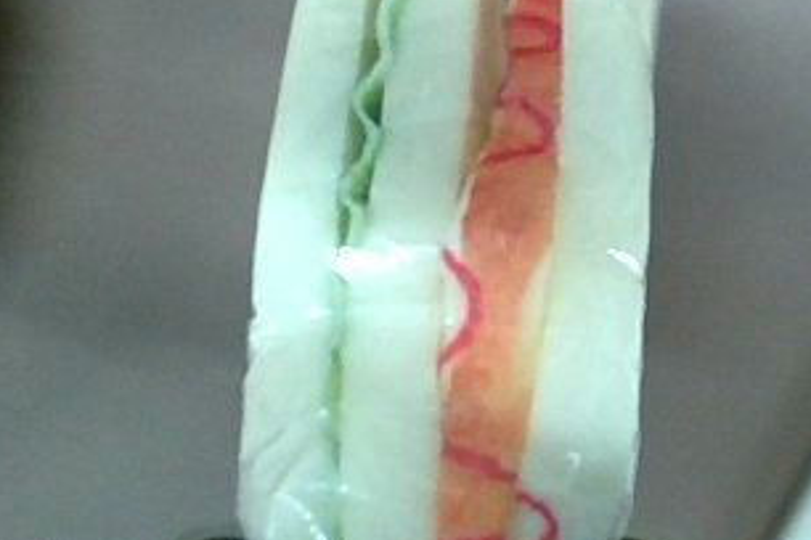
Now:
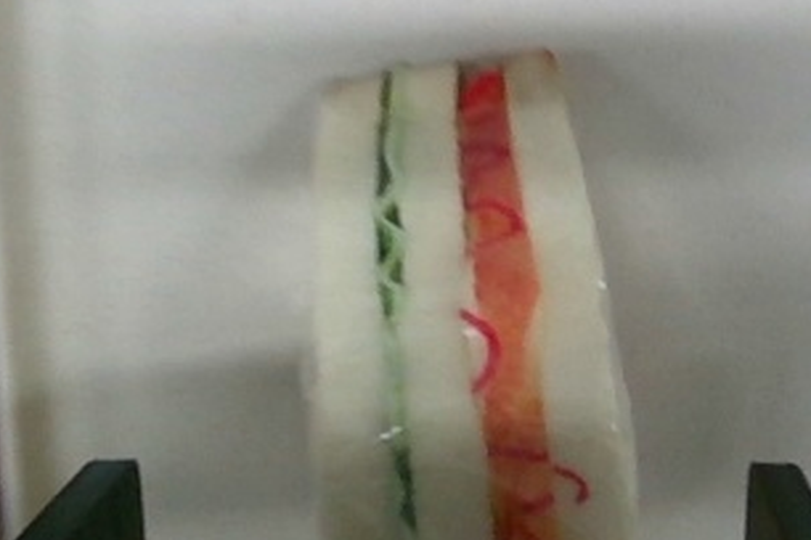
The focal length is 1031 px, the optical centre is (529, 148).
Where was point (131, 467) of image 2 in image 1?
on the gripper
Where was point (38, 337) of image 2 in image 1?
out of view
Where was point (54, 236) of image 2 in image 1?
out of view
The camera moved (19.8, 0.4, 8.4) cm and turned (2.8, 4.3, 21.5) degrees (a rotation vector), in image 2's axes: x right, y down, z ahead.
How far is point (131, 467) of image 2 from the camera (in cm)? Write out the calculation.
In image 1: it moves with the camera, so can't triangulate
Estimated depth ≈ 14.6 cm
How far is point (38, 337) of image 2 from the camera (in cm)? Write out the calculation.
In image 1: out of view, so can't triangulate
Estimated depth ≈ 21.0 cm
